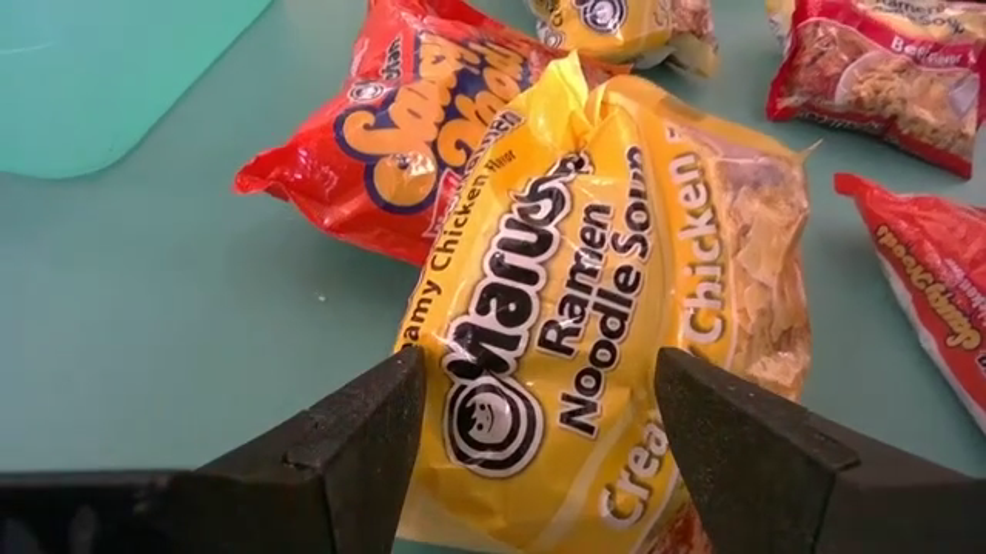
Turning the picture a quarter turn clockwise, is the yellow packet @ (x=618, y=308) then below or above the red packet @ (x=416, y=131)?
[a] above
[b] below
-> b
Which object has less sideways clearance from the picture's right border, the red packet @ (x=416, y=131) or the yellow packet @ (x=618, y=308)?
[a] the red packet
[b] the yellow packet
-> b
